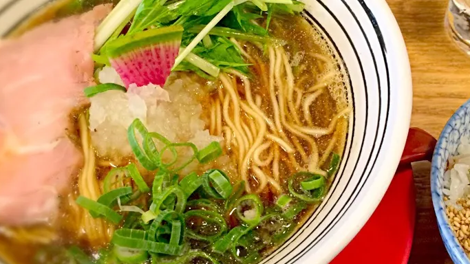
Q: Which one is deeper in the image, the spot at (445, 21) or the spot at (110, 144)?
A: The spot at (445, 21)
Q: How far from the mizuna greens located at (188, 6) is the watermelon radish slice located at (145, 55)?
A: 3.4 centimetres
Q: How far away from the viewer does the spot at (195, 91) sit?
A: 31.6 centimetres
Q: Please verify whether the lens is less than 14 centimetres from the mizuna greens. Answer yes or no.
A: No
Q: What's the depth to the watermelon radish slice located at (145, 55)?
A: 29.3 centimetres
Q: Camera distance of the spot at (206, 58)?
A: 31.7 centimetres
